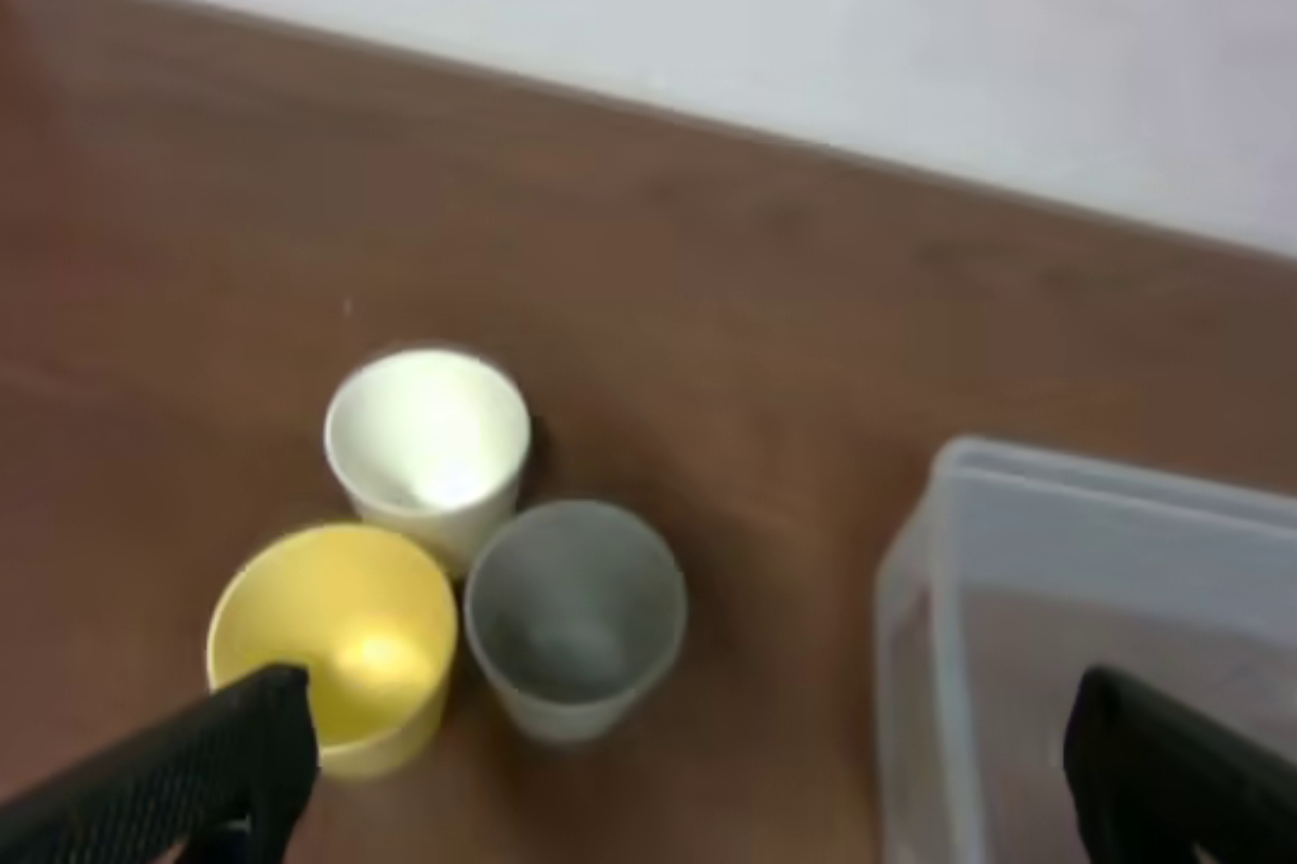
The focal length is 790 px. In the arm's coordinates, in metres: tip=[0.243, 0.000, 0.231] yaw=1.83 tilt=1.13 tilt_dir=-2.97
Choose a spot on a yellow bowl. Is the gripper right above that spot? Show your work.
Yellow bowl: pixel (337, 607)
Where the gripper would land: below the picture
Gap right in the picture ~ -0.094 m
Gap up in the picture ~ 0.098 m
Picture right, in the arm's axes = (cos(yaw), sin(yaw)) = (cos(1.83), sin(1.83)) = (-0.256, 0.967)
Picture up, in the arm's axes = (-sin(yaw), cos(yaw)) = (-0.967, -0.256)
Move = gap right * picture right + gap up * picture up = -0.094 * (-0.256, 0.967) + 0.098 * (-0.967, -0.256) = (-0.071, -0.116) m
Target = tip + move = (0.243, 0.000) + (-0.071, -0.116) = (0.172, -0.116) m
Distance to move = sqrt((-0.071)**2 + (-0.116)**2) = 0.136 m
Lined up (within 0.02 m)? 0.136 >= 0.02, so no
